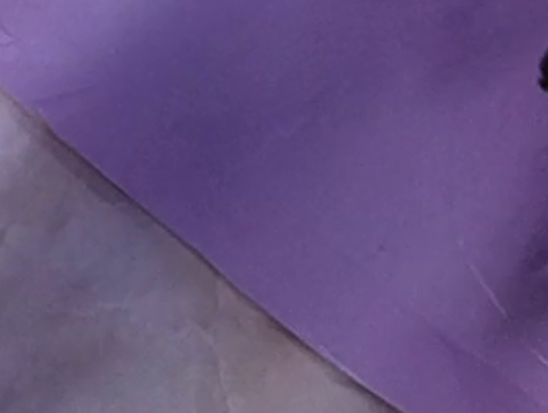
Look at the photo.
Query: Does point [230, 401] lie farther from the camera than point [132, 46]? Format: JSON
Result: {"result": false}
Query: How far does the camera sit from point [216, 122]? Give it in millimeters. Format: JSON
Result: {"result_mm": 194}
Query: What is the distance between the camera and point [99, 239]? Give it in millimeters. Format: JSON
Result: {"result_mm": 184}
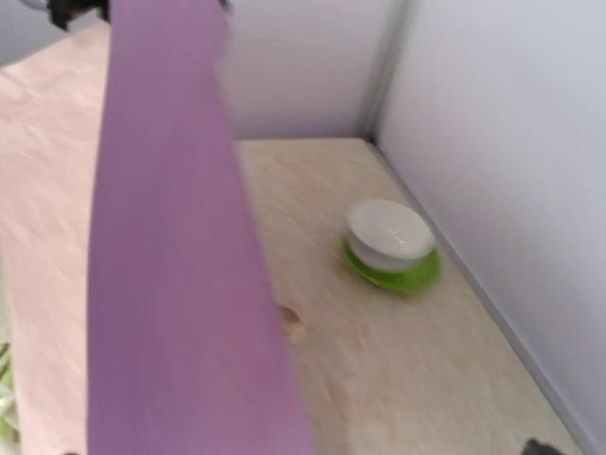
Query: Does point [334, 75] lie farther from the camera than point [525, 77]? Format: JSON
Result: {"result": true}
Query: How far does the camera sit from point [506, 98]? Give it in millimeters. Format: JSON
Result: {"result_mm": 650}
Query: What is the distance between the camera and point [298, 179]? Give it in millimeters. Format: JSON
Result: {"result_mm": 825}
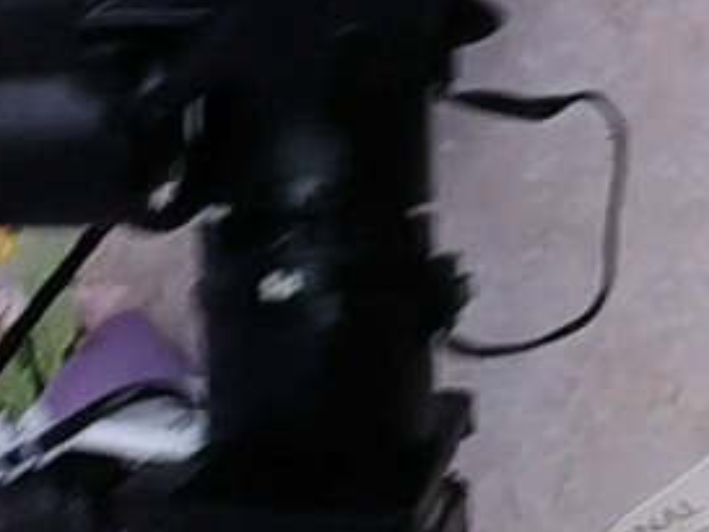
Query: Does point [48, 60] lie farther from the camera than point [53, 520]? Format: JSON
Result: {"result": false}
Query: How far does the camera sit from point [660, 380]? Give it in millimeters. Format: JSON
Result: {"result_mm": 355}
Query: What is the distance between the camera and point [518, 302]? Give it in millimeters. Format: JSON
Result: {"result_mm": 410}
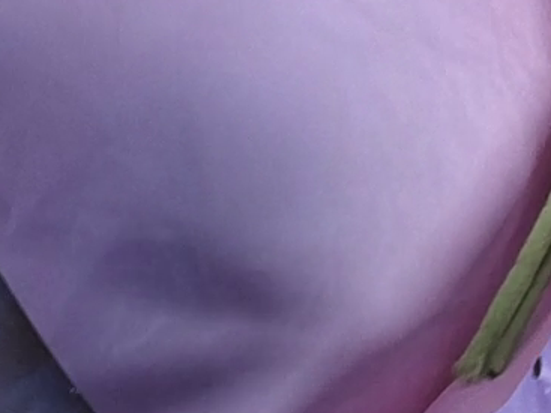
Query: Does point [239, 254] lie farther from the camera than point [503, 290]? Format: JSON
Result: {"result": false}
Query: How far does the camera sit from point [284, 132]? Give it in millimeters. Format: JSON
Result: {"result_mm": 111}
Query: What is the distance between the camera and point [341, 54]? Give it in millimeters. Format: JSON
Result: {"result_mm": 118}
